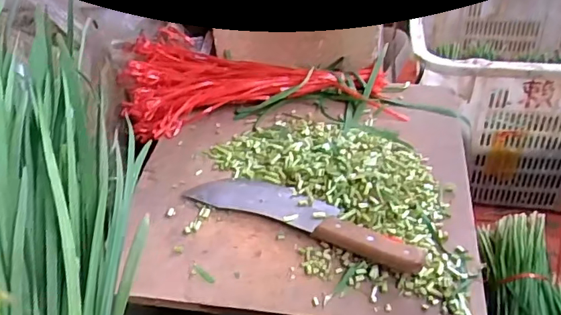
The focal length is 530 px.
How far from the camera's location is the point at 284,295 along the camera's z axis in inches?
21.80

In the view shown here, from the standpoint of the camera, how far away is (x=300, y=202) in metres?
0.630

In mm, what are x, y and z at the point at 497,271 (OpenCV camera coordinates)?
(348, 182, 843)

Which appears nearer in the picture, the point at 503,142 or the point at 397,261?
the point at 397,261

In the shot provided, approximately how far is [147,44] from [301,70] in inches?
9.83

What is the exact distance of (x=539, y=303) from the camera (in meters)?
0.799

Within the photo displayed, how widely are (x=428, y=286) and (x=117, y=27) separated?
65.9 cm

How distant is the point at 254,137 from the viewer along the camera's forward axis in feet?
2.408

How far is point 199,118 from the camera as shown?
0.773m

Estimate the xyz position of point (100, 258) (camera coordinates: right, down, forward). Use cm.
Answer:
(-10.8, 6.1, 31.6)

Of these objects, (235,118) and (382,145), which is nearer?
(382,145)

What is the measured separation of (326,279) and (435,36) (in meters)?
0.900

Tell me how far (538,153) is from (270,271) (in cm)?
68.0

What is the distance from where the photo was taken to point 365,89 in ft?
2.569

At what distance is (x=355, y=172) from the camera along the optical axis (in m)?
0.645

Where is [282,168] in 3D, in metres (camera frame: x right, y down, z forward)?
(0.002, 0.014, 0.680)

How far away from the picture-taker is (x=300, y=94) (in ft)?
2.590

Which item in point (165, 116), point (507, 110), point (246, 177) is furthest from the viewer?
point (507, 110)

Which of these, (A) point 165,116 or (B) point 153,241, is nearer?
(B) point 153,241

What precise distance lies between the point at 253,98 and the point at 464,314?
41.8 cm

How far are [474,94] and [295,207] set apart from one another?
0.494 meters

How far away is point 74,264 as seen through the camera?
0.305m

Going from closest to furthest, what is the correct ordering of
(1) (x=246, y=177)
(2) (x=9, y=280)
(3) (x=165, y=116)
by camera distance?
(2) (x=9, y=280), (1) (x=246, y=177), (3) (x=165, y=116)
